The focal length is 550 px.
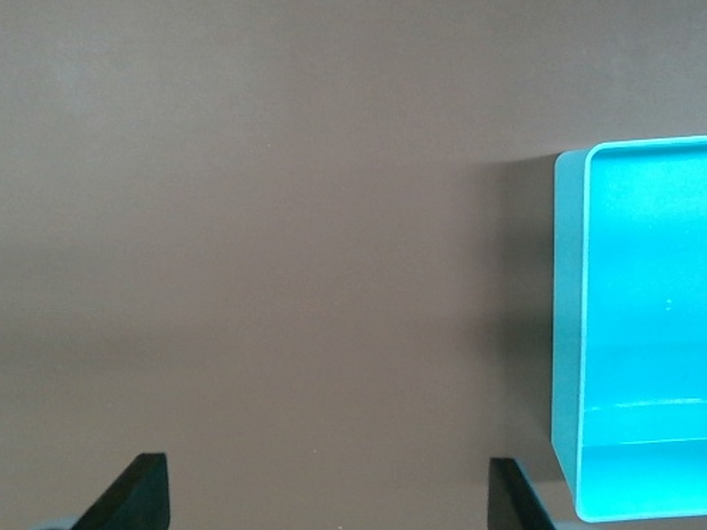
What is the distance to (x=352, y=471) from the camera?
0.567 m

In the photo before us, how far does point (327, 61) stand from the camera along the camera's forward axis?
47.8 centimetres

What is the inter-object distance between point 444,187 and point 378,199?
0.062 meters

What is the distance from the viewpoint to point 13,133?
19.75 inches

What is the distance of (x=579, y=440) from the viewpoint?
454 millimetres

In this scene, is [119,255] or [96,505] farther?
[119,255]

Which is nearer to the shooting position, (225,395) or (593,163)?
(593,163)

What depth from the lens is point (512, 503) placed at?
0.120m

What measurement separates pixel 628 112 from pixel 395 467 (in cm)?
41.0

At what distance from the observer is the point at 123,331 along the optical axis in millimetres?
541

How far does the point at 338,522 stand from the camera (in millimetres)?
582

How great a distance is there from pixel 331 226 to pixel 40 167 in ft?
0.894

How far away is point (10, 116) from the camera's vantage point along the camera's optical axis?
49.9cm

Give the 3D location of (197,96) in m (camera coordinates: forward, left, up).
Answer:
(0.489, 0.138, 0.149)

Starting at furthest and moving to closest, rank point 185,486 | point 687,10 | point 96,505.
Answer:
point 185,486 > point 687,10 > point 96,505

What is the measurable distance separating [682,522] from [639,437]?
0.385ft

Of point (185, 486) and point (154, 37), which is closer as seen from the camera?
point (154, 37)

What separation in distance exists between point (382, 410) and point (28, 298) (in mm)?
363

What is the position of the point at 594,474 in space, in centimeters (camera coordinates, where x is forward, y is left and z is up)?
(51.1, -23.0, -20.0)

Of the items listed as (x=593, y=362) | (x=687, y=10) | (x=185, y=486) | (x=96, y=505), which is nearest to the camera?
(x=96, y=505)

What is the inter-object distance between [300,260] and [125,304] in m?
0.177

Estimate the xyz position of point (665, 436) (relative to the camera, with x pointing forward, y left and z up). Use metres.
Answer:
(0.545, -0.319, -0.175)

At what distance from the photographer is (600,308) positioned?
0.519 meters
